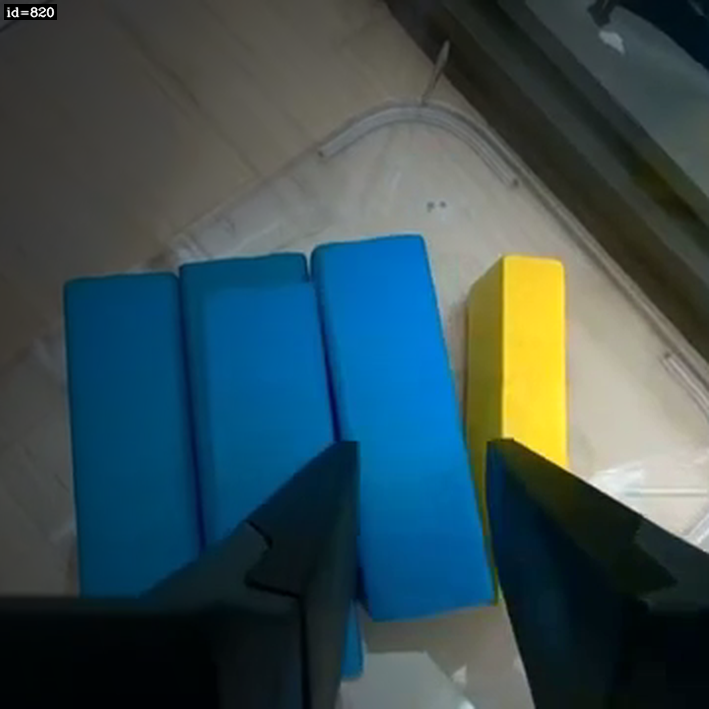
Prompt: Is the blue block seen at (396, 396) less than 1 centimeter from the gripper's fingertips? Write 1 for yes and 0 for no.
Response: 0

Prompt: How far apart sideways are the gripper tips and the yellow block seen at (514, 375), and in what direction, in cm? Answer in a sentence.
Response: Lining my fingers up with the yellow block seen at (514, 375) takes a sideways move of 2.3 centimeters right.

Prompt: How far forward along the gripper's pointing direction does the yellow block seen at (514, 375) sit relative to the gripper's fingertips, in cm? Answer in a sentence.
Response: Along the tool axis, the yellow block seen at (514, 375) sits beyond the tool tip by 3.6 centimeters.

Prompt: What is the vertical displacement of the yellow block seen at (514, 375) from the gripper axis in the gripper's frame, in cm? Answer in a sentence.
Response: In the eye-in-hand camera, the up/down gap between the gripper's aim and the yellow block seen at (514, 375) is 0.2 centimeters up.

